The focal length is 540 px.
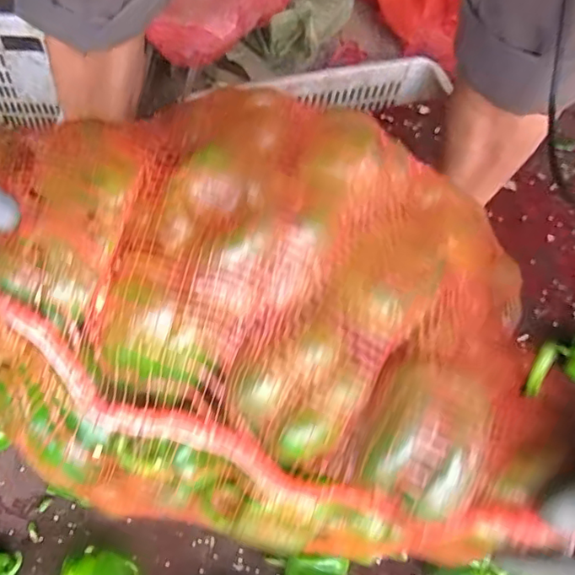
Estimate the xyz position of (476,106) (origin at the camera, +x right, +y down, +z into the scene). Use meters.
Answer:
(0.176, -0.165, 0.599)

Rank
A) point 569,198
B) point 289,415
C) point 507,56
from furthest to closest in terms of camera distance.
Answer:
point 569,198, point 507,56, point 289,415

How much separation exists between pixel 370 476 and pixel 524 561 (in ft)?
0.33

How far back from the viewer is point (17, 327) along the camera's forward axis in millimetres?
265

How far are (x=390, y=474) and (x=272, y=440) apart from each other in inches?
2.56

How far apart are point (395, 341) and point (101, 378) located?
0.17 m

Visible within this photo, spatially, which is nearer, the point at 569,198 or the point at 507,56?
the point at 507,56

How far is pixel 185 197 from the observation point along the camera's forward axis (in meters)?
0.31

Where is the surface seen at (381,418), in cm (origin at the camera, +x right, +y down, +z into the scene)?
(4.9, 7.3, 29.2)

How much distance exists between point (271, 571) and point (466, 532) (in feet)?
1.11

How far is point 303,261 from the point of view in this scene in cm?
30.2

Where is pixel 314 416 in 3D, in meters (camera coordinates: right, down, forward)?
(0.013, 0.072, 0.288)

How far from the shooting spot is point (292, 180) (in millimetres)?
320

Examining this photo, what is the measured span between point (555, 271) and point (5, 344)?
0.82m

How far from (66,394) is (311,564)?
37.6cm

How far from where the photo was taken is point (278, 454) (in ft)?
0.96

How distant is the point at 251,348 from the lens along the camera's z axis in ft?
0.96

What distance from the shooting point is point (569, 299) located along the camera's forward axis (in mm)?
857

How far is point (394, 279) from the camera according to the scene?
327 millimetres

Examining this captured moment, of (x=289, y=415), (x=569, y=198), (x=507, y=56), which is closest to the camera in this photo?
(x=289, y=415)

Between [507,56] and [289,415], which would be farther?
[507,56]

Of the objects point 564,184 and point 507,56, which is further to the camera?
point 564,184

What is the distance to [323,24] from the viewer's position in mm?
1636
